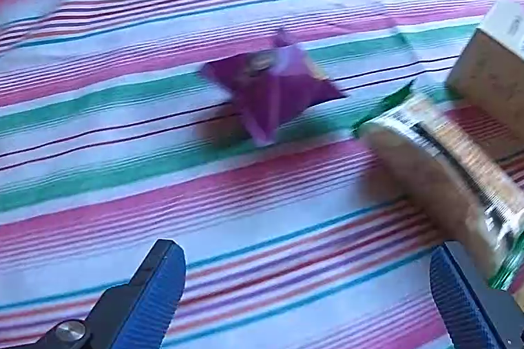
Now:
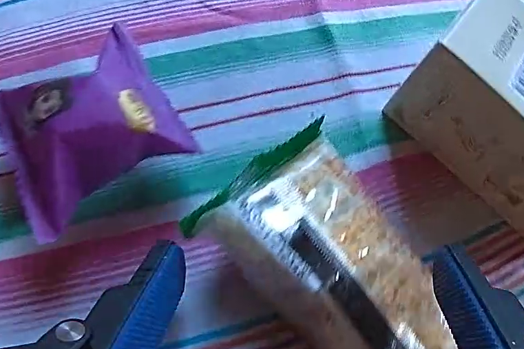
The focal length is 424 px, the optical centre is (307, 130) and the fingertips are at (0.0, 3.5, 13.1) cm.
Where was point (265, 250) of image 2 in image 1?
[403, 137]
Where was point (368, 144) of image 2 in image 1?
[440, 100]
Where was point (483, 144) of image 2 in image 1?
[509, 89]
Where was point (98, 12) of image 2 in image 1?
[252, 24]
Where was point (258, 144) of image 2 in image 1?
[375, 100]
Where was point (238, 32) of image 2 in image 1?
[347, 37]
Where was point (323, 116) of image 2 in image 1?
[413, 80]
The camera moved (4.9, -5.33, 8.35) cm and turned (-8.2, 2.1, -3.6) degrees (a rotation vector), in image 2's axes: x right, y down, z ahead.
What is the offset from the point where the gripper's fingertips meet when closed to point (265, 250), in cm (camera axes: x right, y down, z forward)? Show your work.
Match in image 1: (403, 137)
Lens distortion: small
Corrected for the turn = (403, 137) rotated by (8.2, -2.1, 3.6) degrees = (389, 82)
Disparity in y = 82 - 250 = -168 px
Pixels from centre = 82 - 130 = -48 px
Depth = (focal length × move down - pixels from centre × move ahead) / disparity = (424 × (-5.33) - (-48) × 8.35) / (-168) = (-2259.92 - (-400.8)) / (-168) = -1859.12 / (-168) = 11.1 cm
Right of the camera = (x - centre x) × depth / focal length = (265 - 307) × 11.1 / 424 = -1.1 cm
Down from the camera = (y - centre y) × depth / focal length = (250 - 130) × 11.1 / 424 = 3.1 cm
From the fingertips = (right, down, depth) - fingertips = (-1.1, 3.1, 11.1) - (0.0, 3.5, 13.1) = (-1.1, -0.4, -2.0) cm
Between the fingers? yes
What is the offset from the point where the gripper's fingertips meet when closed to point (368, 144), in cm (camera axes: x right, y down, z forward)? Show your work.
Match in image 1: (440, 100)
Lens distortion: small
Corrected for the turn = (440, 100) rotated by (8.2, -2.1, 3.6) degrees = (429, 47)
Disparity in y = 47 - 144 = -97 px
Pixels from centre = 47 - 130 = -83 px
Depth = (focal length × move down - pixels from centre × move ahead) / disparity = (424 × (-5.33) - (-83) × 8.35) / (-97) = (-2259.92 - (-693.05)) / (-97) = -1566.87 / (-97) = 16.2 cm
Right of the camera = (x - centre x) × depth / focal length = (368 - 307) × 16.2 / 424 = 2.3 cm
Down from the camera = (y - centre y) × depth / focal length = (144 - 130) × 16.2 / 424 = 0.5 cm
From the fingertips = (right, down, depth) - fingertips = (2.3, 0.5, 16.2) - (0.0, 3.5, 13.1) = (2.3, -3.0, 3.1) cm
Between the fingers? no
